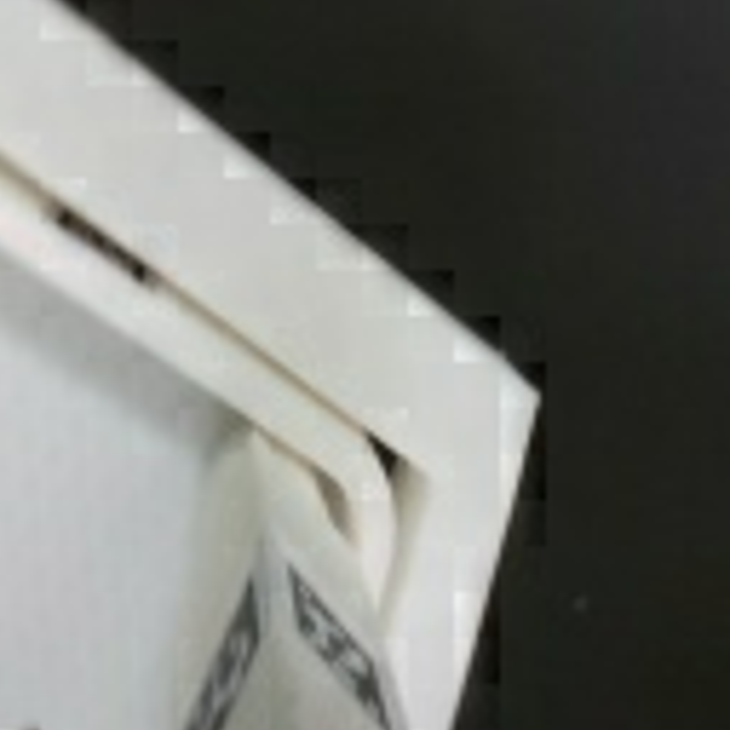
1. Taking 50 cm as the threshold, is pixel (502, 520) beyond it from the camera? True or false?
false
2. Is pixel (635, 112) more distant from the camera than 10 cm? True or false?
true
3. Depth to pixel (77, 106), please. In cm, please.
About 19 cm.
4. How far from pixel (158, 721) is pixel (635, 112) in cm?
~15 cm
5. In this picture, how far from the camera is pixel (474, 192) in cm?
About 24 cm.
